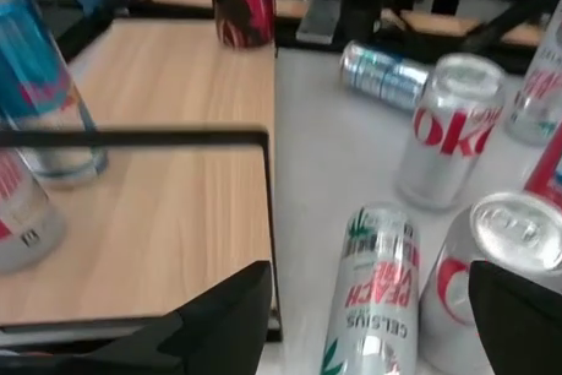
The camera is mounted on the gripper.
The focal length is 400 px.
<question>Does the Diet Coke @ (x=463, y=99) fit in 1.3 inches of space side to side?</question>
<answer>nope</answer>
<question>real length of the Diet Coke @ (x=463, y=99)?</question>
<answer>5.0 inches</answer>
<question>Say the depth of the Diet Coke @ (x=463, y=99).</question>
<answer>11.1 inches</answer>
